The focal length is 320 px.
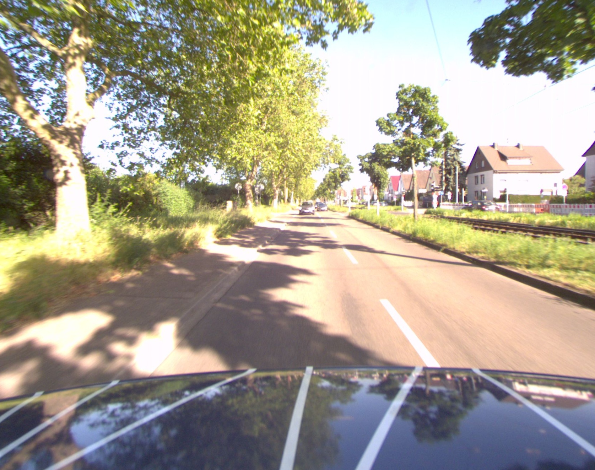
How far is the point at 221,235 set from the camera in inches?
485

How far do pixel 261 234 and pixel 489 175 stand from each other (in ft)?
169

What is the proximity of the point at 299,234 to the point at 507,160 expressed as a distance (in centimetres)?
5145

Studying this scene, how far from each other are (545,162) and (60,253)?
215 feet

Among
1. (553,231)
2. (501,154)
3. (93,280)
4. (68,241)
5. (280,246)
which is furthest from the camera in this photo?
(501,154)

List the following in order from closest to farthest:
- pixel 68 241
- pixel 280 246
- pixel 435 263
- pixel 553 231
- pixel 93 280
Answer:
pixel 93 280, pixel 68 241, pixel 435 263, pixel 280 246, pixel 553 231

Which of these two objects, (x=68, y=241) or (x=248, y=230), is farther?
(x=248, y=230)

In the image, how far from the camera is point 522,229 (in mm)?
17904

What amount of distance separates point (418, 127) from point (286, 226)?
10.8 m

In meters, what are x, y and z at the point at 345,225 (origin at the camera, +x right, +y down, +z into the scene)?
(3.28, -0.66, 21.47)

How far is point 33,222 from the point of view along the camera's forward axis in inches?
494

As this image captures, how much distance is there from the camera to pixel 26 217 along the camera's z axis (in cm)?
1225

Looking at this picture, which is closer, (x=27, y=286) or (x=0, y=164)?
(x=27, y=286)

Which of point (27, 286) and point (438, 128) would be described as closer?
point (27, 286)

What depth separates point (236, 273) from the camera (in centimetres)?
753

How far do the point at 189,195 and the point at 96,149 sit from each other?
1705 cm

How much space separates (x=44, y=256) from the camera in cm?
629

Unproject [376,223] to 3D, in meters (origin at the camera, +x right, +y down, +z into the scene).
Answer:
(5.03, -0.78, 20.32)

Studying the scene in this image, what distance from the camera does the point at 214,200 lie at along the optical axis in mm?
42295

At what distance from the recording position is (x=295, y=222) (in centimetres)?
2557

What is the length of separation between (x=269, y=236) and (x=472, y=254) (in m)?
8.90

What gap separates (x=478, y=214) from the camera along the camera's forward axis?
2536 centimetres

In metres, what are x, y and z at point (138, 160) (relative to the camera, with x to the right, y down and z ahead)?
(-5.72, -2.71, 11.72)
